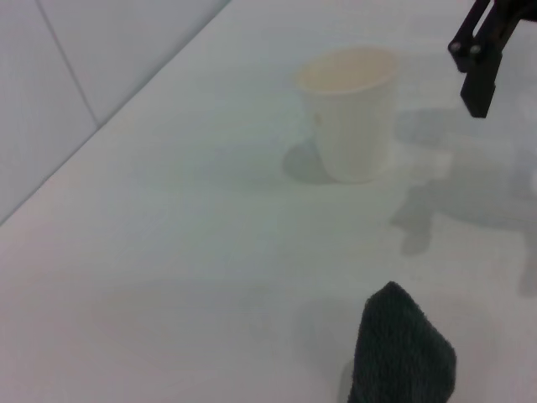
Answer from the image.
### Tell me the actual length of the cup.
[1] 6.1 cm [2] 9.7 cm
[2]

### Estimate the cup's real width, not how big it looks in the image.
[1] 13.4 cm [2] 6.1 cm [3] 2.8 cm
[2]

